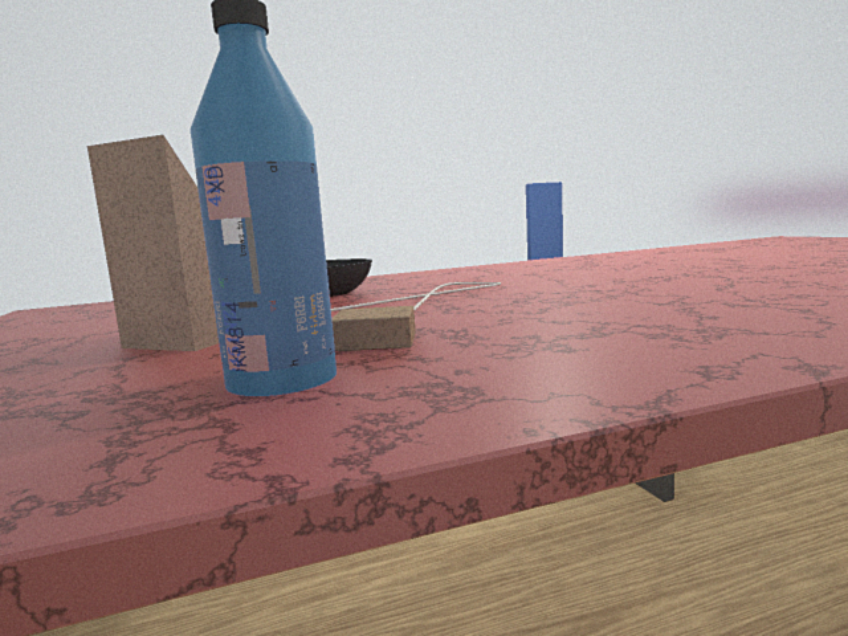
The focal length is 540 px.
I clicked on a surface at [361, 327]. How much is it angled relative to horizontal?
90°
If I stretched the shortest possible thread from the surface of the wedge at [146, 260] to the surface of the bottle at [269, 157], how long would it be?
10 cm
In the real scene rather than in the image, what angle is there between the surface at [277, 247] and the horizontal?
90°
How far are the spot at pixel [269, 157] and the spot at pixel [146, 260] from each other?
21 cm
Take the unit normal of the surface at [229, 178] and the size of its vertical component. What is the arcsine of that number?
0°
